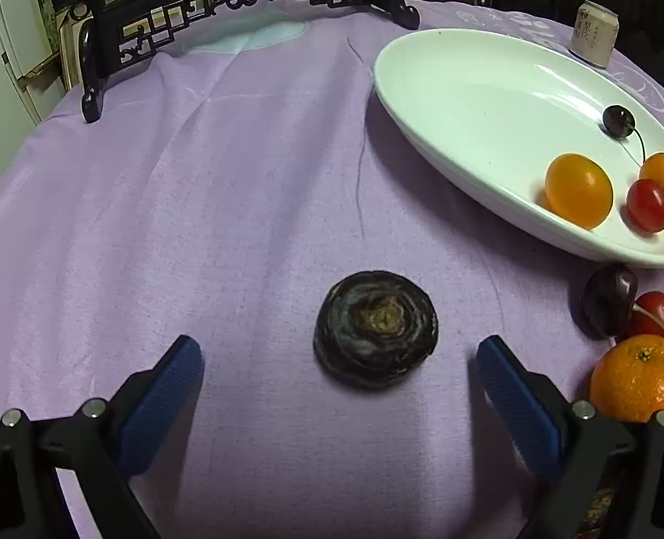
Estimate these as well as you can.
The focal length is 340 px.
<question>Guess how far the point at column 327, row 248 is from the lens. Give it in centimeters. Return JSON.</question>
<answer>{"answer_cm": 14.7}</answer>
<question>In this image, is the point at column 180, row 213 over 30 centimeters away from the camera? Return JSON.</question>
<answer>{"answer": false}</answer>
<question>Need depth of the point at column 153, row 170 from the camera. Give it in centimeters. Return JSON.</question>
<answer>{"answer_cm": 17.5}</answer>
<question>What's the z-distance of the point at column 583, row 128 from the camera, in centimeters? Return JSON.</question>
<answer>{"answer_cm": 19.5}</answer>
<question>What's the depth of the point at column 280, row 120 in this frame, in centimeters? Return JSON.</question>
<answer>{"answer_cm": 20.5}</answer>
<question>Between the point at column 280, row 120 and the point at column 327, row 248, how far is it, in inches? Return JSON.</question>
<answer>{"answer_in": 4.3}</answer>
